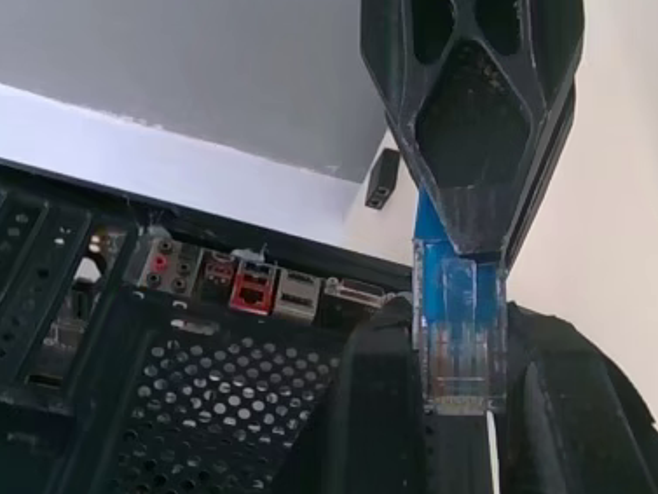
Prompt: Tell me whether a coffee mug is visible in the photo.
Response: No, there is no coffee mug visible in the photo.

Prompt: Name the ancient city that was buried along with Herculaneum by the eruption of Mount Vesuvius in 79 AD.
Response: Pompeii

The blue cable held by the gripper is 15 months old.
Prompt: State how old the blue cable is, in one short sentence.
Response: The blue cable is 15 months old.

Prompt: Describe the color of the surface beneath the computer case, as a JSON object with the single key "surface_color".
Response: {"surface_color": "white"}

Prompt: Depth check: which is nearer the camera, pixel column 393, row 477 or pixel column 447, row 274?
Response: Pixel column 393, row 477 is nearer.

Prompt: Tell me how far into the scene the plug at pixel column 454, row 337 sits, measured from the camera. I need it in cm.
Response: 8.4 centimeters.

Prompt: From this vantage point, how far off is pixel column 149, row 398 (cm)?
Response: It's 27.9 centimeters away.

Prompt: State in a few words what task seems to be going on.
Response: Plugging a network cable into a computer

